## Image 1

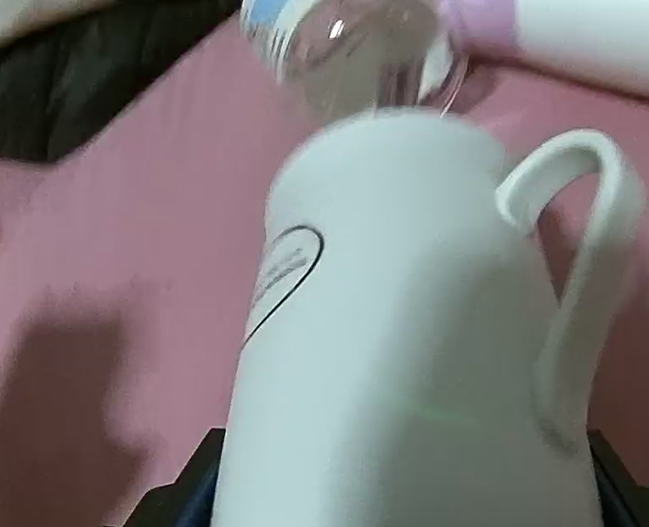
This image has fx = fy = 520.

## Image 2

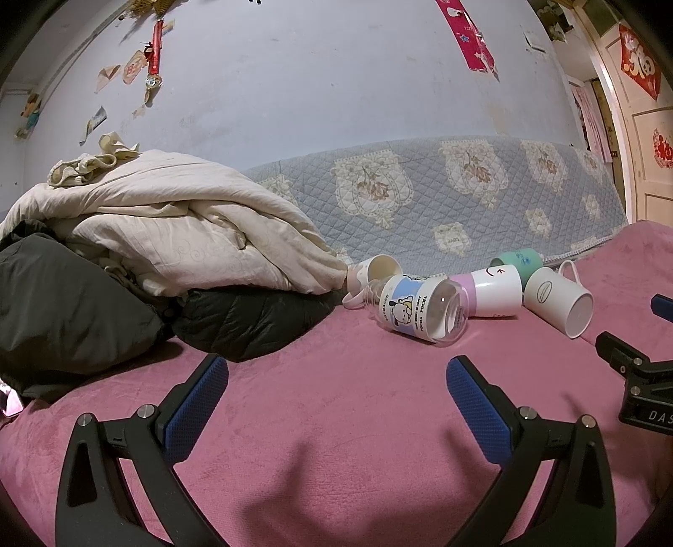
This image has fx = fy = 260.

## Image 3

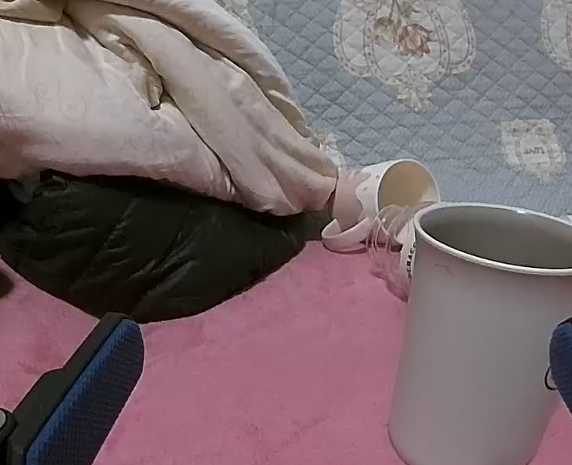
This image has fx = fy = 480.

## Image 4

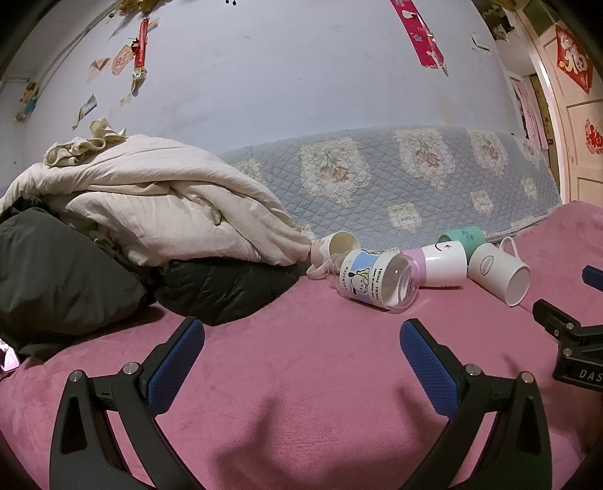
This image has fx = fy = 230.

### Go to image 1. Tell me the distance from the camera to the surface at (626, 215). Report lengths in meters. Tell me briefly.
Somewhere near 0.072 meters.

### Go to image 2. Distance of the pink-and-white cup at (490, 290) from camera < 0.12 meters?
No

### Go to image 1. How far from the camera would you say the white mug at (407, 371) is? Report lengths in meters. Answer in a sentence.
I'd say 0.077 meters.

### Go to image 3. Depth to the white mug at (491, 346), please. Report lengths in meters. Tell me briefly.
About 0.156 meters from the camera.

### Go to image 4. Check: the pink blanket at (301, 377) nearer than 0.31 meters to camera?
Yes

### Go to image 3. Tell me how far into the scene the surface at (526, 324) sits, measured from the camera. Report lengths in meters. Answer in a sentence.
That's 0.149 meters.

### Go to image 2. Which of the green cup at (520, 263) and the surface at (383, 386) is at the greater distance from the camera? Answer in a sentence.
My answer is the green cup at (520, 263).

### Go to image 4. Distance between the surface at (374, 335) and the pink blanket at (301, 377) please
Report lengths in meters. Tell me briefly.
0.101 meters

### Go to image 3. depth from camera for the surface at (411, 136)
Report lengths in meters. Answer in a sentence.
That's 0.583 meters.

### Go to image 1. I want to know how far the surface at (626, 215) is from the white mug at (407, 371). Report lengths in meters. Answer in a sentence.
It comes to 0.043 meters.

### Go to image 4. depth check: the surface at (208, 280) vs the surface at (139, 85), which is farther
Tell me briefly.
The surface at (139, 85), I'd say.

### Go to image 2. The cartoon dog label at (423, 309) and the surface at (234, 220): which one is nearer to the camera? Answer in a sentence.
The cartoon dog label at (423, 309) is nearer.

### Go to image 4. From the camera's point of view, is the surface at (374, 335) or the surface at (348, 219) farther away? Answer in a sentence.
It would be the surface at (348, 219).

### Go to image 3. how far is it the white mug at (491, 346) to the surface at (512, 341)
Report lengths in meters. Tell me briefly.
Straight line: 0.008 meters.

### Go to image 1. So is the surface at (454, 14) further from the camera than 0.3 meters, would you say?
No

